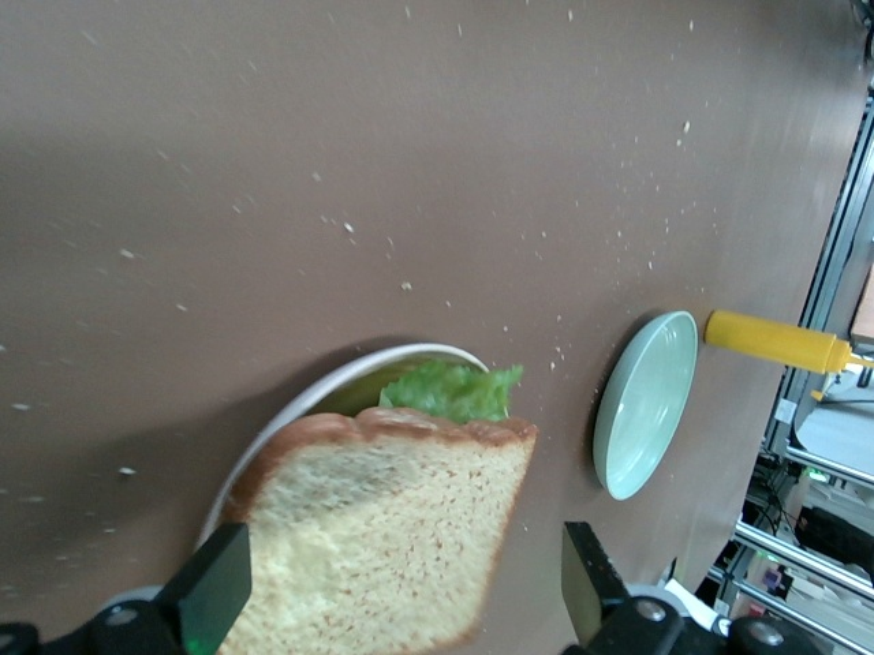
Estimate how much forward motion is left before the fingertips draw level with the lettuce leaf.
The lettuce leaf lies ahead of the gripper tips, along the gripper axis, by 4.7 in.

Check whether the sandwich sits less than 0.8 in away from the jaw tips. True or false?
False

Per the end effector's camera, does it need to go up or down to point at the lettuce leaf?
To aim directly at the lettuce leaf, the end effector must shift, in its own camera frame, up.

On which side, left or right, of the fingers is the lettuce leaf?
The lettuce leaf is positioned to the gripper's right.

